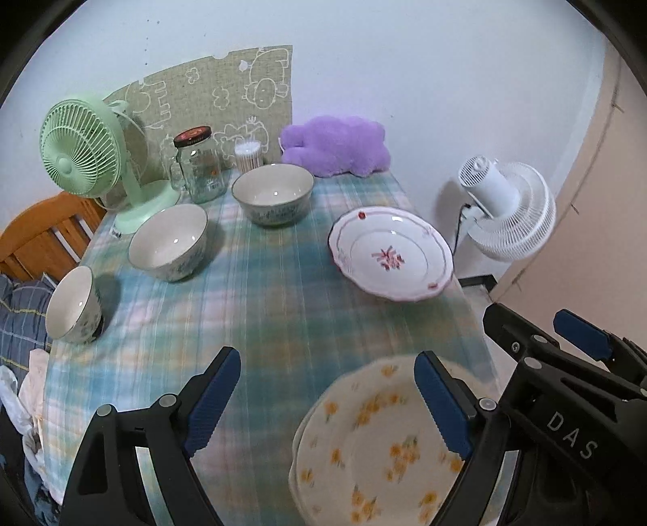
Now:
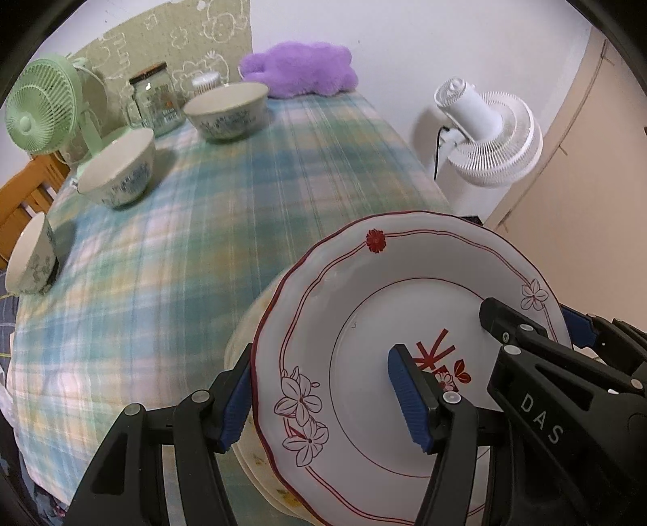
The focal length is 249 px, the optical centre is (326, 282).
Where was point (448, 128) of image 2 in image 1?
[469, 206]
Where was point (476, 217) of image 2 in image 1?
[490, 276]
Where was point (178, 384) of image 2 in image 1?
[243, 453]
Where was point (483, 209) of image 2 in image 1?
[497, 269]
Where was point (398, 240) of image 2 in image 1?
hidden
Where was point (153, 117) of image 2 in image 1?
[197, 181]
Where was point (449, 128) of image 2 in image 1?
[470, 206]
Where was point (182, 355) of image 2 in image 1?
[246, 430]
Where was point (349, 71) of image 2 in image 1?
[383, 150]
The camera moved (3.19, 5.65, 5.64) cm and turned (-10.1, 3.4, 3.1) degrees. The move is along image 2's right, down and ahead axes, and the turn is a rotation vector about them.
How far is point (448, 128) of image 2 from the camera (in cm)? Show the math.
Match in image 1: (469, 206)
Lens distortion: too large to triangulate
Estimated depth ≈ 45.1 cm
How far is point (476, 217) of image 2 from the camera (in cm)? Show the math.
Match in image 1: (490, 276)
Lens distortion: too large to triangulate
Estimated depth ≈ 112.3 cm
